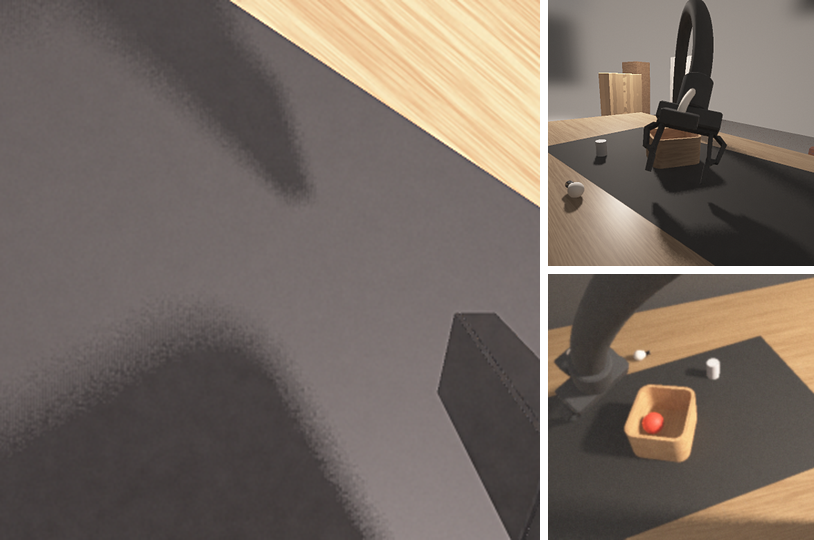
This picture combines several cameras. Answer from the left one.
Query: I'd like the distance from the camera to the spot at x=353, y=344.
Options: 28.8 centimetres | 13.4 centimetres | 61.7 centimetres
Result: 13.4 centimetres
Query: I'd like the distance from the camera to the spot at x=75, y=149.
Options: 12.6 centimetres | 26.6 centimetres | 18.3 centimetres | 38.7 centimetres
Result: 12.6 centimetres
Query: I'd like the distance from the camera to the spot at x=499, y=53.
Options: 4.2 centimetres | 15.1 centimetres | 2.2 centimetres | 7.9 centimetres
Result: 15.1 centimetres
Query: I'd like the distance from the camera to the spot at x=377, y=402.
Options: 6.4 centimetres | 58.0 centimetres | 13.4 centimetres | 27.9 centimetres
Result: 13.4 centimetres
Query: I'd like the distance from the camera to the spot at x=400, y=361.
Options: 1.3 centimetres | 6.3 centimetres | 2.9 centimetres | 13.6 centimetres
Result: 13.6 centimetres
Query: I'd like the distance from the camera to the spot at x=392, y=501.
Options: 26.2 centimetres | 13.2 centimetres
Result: 13.2 centimetres
